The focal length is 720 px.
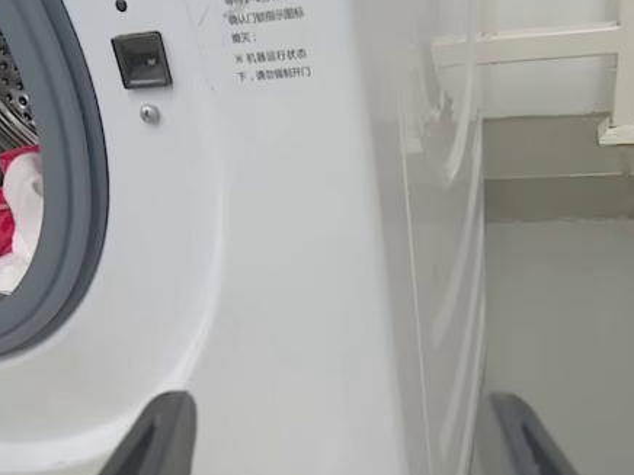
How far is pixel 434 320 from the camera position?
39.4 centimetres

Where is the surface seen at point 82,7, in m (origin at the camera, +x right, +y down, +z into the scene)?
(-0.091, -0.088, 0.284)

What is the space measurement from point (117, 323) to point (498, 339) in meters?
0.53

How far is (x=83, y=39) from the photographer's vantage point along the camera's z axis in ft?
0.95

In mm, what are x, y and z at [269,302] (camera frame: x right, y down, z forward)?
(-20, 30, 309)

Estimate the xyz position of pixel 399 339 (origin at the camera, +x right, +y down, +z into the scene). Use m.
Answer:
(0.037, 0.046, 0.313)

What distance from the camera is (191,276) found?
33.0 centimetres

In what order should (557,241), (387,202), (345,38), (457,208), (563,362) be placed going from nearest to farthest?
(345,38)
(387,202)
(457,208)
(563,362)
(557,241)

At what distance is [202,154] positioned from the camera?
29.8cm

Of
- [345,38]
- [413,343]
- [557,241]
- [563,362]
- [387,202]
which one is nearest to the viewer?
[345,38]

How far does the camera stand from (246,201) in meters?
0.29

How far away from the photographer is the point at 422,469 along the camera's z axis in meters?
0.36

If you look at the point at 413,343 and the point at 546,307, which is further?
the point at 546,307

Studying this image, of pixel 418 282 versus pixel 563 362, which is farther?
pixel 563 362

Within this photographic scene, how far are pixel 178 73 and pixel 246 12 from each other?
0.05 meters

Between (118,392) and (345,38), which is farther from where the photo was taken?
(118,392)

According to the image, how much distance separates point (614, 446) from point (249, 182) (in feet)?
1.66

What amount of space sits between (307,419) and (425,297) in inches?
3.38

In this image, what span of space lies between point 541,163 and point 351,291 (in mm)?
770

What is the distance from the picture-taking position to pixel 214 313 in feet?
1.05

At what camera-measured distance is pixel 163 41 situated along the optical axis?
0.922 feet

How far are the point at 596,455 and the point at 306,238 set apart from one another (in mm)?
468

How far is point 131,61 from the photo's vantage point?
290 mm
